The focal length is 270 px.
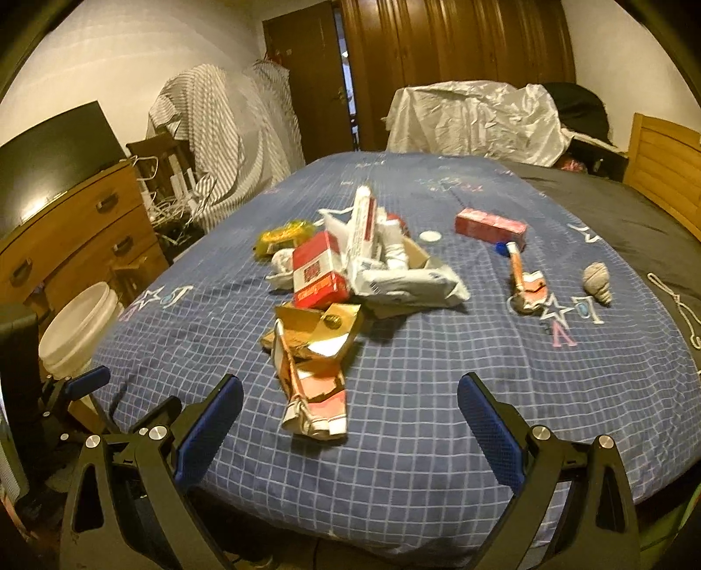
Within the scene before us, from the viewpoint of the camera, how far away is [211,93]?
106.0cm

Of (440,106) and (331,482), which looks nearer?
(331,482)

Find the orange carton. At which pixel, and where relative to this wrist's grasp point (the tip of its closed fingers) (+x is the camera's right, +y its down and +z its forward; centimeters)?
[311, 395], offset (-3.0, 3.8, 6.8)

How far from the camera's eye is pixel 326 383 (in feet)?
0.669

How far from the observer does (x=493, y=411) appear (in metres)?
0.077

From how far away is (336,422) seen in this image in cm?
17.3

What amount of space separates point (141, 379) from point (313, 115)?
2658mm

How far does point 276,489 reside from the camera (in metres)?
0.145

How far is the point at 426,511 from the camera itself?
124 mm

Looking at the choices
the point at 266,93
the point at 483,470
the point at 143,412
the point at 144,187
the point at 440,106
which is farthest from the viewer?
the point at 266,93

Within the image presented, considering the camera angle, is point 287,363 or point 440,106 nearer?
point 287,363

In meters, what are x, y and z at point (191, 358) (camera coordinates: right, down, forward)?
(-0.164, 0.061, 0.240)

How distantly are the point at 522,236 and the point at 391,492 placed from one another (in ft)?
1.315

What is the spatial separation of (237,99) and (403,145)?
1.093 meters

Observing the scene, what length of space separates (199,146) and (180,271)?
4.006 feet

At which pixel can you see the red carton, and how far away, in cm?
(318, 272), 26.7 cm

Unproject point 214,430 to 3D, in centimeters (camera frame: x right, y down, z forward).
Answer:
(-4.9, 4.7, 7.9)

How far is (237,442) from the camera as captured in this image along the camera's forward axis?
17.2 cm

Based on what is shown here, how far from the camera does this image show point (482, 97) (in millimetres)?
1106
